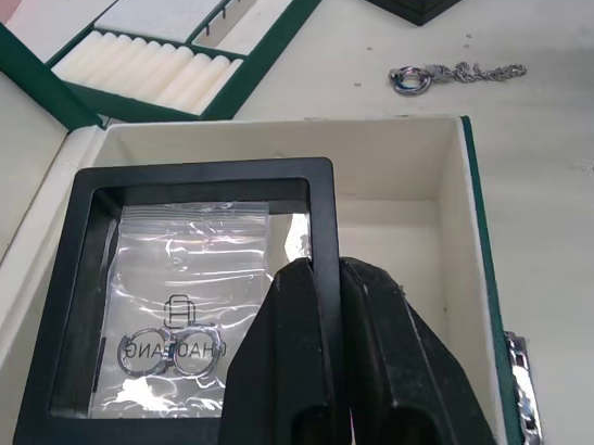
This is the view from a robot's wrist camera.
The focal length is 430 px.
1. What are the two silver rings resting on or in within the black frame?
The two silver rings are at the clear plastic bag inside the frame.
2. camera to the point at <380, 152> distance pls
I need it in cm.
Close to 20.2 centimetres.
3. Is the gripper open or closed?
The gripper is closed on the edge of a black frame.
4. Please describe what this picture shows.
A black gripper is at a black-framed holder containing a clear plastic bag with two rings, above a green and cream box on a pale surface, with a silver chain and a compartmented tray nearby.
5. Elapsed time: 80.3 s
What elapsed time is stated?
80.3 s
